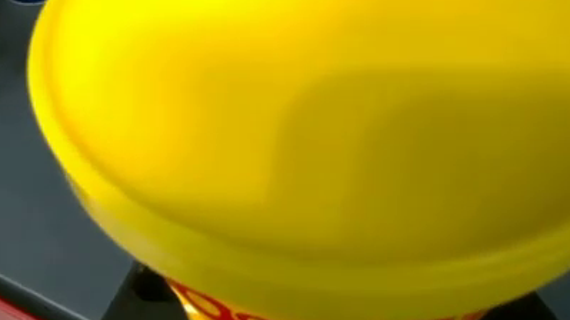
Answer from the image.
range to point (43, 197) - 11.0 in.
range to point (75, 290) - 9.6 in.
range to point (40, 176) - 11.4 in.
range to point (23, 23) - 14.5 in.
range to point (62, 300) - 9.5 in.
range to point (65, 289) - 9.6 in.
